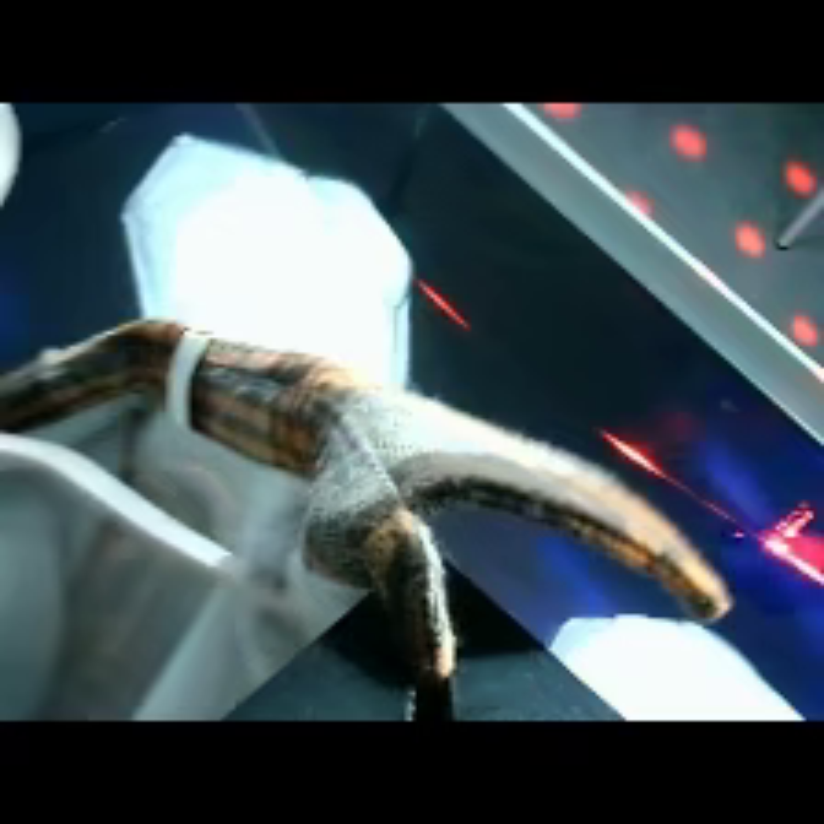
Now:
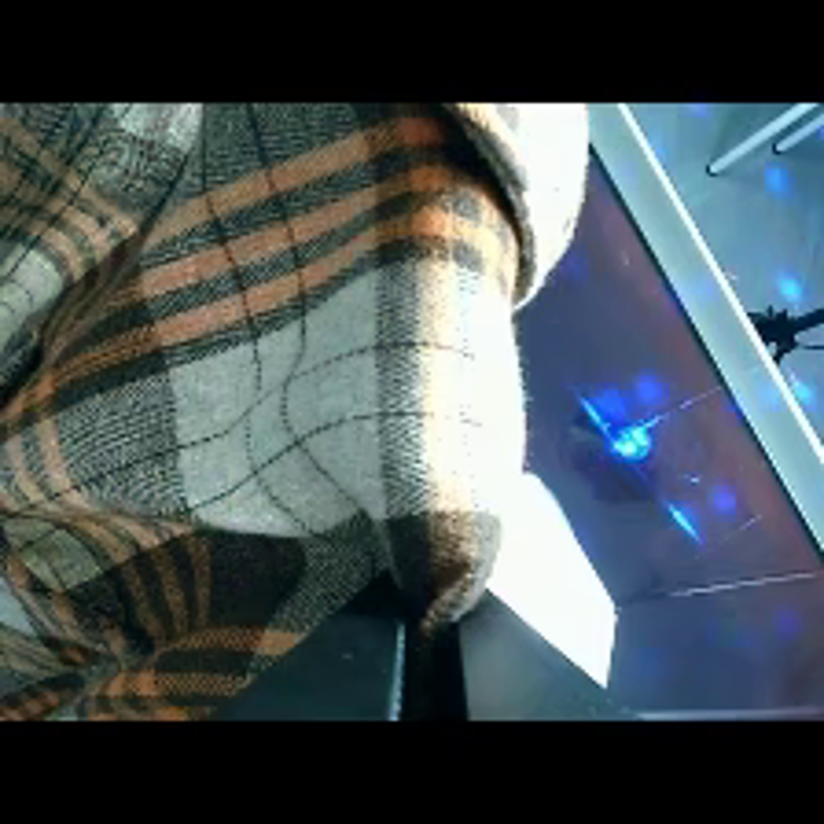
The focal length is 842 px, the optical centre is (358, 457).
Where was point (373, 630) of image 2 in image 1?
on the gripper
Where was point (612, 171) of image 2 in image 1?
[677, 311]
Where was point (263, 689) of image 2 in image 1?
on the gripper
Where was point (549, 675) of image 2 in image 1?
on the gripper
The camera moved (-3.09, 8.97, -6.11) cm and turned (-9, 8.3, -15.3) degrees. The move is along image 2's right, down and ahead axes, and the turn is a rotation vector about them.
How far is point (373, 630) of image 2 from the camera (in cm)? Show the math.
Match in image 1: it moves with the camera, so can't triangulate
Estimated depth ≈ 13.2 cm
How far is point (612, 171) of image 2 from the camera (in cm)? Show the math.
Match in image 1: (677, 311)
Lens distortion: small
Without the rotation = (677, 311) rotated by (9, -8.3, 15.3) degrees = (596, 255)
Disparity in y = 255 - 171 = 84 px
Pixels from centre = 255 - 457 = -202 px
Depth = (focal length * move down - pixels from centre * move ahead) / disparity = (842 * 8.97 - (-202) * (-6.11)) / 84 = (7552.74 - 1234.22) / 84 = 6318.52 / 84 = 75.2 cm
